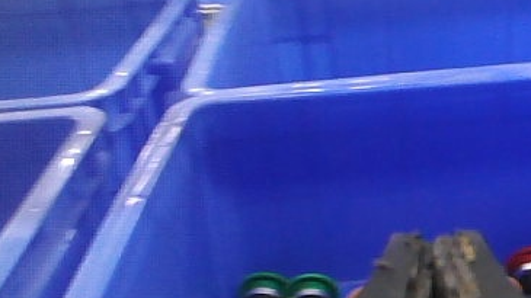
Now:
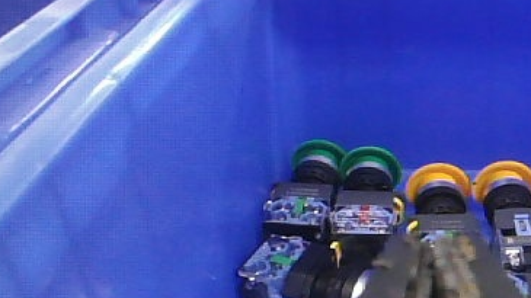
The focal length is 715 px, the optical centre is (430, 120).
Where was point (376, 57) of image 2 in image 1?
[306, 193]
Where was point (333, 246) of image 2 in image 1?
out of view
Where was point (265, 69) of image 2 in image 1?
[206, 219]
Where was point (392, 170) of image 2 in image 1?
[331, 293]
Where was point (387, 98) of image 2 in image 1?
[320, 225]
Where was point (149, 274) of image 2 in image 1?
out of view
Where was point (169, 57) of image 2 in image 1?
[127, 266]
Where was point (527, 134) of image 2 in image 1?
hidden
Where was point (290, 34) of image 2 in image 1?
[226, 183]
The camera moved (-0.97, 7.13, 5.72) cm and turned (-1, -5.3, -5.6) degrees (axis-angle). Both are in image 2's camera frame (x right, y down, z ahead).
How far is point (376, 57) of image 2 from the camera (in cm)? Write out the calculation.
In image 1: (306, 193)
Lens distortion: small
With the camera's turn undone = (306, 193) rotated by (1, 5.3, 5.6) degrees = (367, 171)
Shift in y = 171 − 57 = 114 px
Pixels from centre = 171 − 120 = 51 px
Depth = (focal length × move down − pixels from centre × move ahead) / shift = (715 × 7.13 − 51 × 5.72) / 114 = (5097.95 − 291.72) / 114 = 4806.23 / 114 = 42.2 cm
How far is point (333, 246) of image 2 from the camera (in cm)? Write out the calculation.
In image 1: out of view, so can't triangulate
Estimated depth ≈ 35.7 cm
